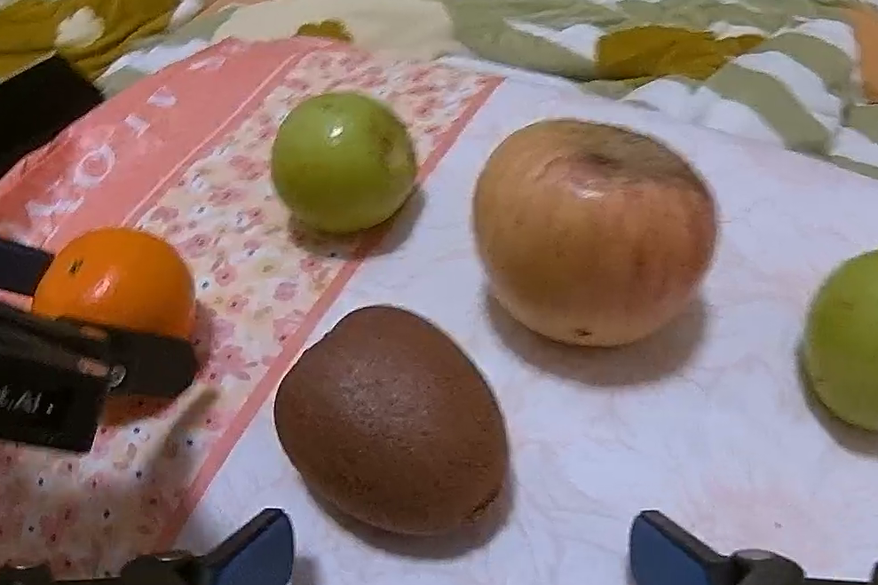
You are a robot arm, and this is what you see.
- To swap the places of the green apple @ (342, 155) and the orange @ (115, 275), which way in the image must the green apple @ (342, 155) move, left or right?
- left
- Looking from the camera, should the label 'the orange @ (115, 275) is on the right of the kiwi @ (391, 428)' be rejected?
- yes
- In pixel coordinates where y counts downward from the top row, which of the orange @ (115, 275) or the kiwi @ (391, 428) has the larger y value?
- the kiwi
